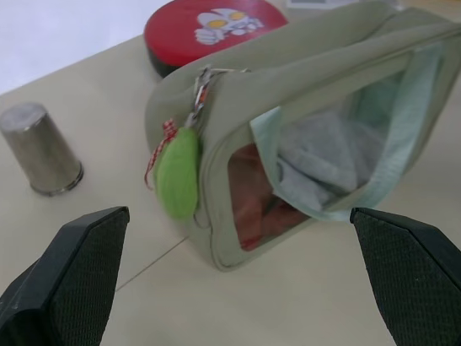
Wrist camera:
Input: How long is the small grey metal cylinder at 40,148, as best you can tell? Tell me briefly.
Output: I make the small grey metal cylinder at 40,148 about 102 millimeters.
Input: I want to know how far the small grey metal cylinder at 40,148 is from the camera. Tell me briefly.
Output: 343 millimeters, roughly.
Input: 38 millimeters of clearance, enough for the small grey metal cylinder at 40,148?
Output: No
Input: Quick one: depth of the small lime-green fuzzy plush keychain at 178,170? Tell me briefly.
Output: Close to 195 millimeters.
